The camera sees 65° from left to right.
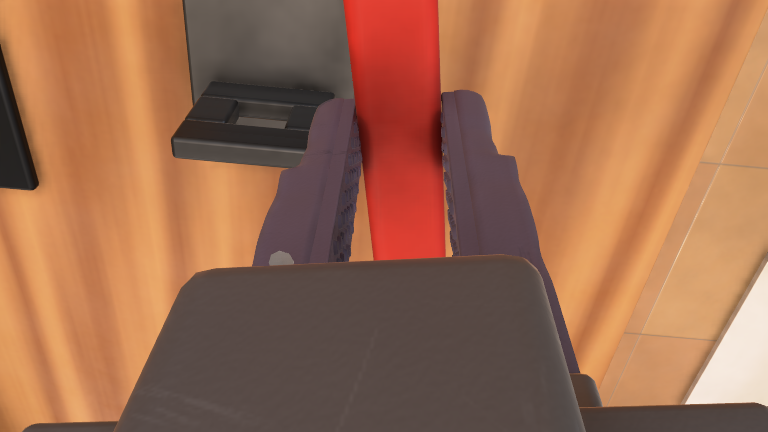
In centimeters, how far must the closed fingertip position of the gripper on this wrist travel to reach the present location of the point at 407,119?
1.5

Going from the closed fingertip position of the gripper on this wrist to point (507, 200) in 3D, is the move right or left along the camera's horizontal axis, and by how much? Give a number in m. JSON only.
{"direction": "right", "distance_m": 0.019}

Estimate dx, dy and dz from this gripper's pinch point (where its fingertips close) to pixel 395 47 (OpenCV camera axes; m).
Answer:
(-0.002, -0.014, -0.025)

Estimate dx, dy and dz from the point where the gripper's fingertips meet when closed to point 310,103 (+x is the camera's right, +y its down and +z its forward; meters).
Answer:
(-0.038, -0.025, 0.106)

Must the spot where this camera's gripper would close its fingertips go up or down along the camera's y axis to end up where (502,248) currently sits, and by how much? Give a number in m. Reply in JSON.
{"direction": "down", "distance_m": 0.031}

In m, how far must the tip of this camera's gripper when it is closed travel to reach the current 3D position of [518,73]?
0.14

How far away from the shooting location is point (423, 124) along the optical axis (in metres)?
0.15

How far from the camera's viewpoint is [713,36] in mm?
274

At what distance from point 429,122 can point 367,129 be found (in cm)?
1.6

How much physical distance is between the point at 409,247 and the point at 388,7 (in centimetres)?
6.9

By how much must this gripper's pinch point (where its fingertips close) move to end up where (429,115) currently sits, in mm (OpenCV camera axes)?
(7, 1, -15)

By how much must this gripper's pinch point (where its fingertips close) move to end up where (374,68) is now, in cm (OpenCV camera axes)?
(-0.7, -1.0, -2.2)

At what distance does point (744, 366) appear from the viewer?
4.592 ft

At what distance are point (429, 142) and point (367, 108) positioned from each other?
0.02 meters

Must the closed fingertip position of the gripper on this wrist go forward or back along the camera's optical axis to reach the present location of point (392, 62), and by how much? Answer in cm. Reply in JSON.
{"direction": "back", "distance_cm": 2.3}

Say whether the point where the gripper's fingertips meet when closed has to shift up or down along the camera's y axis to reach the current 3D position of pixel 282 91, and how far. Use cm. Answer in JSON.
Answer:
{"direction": "up", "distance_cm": 3.2}

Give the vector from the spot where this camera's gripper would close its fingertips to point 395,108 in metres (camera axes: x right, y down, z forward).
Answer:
(-0.002, -0.001, -0.016)

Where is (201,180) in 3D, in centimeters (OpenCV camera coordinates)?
(-9.9, -1.9, 32.6)

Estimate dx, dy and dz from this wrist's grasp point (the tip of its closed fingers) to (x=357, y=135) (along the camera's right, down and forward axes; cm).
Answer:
(-1.2, 0.5, -0.7)

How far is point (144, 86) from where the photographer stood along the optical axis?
29.6 centimetres
